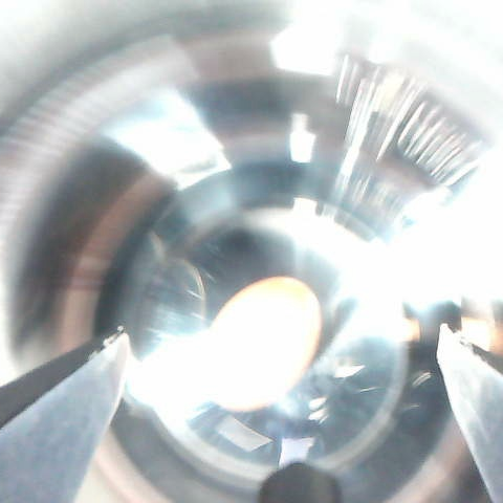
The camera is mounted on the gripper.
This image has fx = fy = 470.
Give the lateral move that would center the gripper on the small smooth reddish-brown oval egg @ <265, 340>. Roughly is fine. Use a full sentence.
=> The lateral move that lines the hand up with the small smooth reddish-brown oval egg @ <265, 340> is 15 mm to the left.
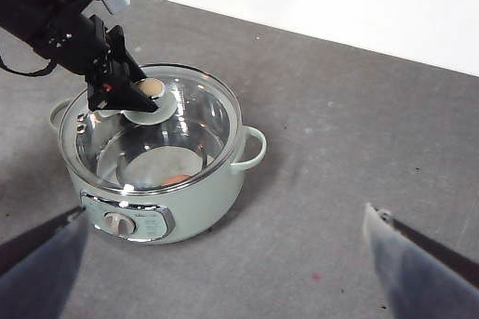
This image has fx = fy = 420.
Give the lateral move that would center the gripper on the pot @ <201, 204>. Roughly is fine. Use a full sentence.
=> The lateral move that lines the hand up with the pot @ <201, 204> is 42 mm to the left.
